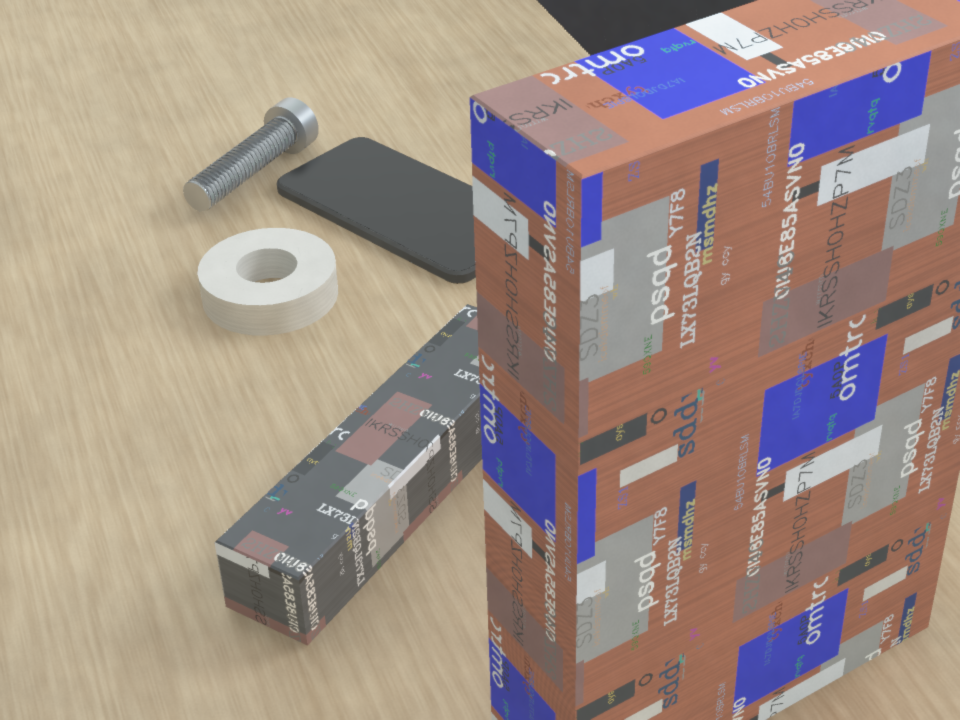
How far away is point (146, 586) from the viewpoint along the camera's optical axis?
695 mm

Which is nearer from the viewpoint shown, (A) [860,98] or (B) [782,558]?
(A) [860,98]

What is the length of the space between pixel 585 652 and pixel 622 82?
0.189m

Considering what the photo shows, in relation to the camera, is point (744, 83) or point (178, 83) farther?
point (178, 83)

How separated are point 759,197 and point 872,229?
0.056 m

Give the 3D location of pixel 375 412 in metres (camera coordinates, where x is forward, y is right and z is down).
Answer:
(0.722, -0.046, 0.023)

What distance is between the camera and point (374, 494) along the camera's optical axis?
0.679m

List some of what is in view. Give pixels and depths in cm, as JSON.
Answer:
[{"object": "phone", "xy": [391, 204], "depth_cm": 91.6}]

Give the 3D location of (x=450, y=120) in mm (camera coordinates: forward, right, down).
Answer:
(1007, -18, -147)

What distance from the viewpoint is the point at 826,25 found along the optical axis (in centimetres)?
48.9

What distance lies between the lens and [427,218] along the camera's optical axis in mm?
903

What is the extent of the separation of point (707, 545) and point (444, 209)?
0.405 metres

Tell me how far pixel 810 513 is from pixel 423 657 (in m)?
0.177

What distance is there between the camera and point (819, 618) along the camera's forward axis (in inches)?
24.04

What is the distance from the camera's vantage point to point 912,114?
0.487 metres

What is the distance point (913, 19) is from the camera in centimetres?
49.1

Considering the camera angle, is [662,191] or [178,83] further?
[178,83]

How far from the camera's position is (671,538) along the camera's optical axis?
20.89 inches
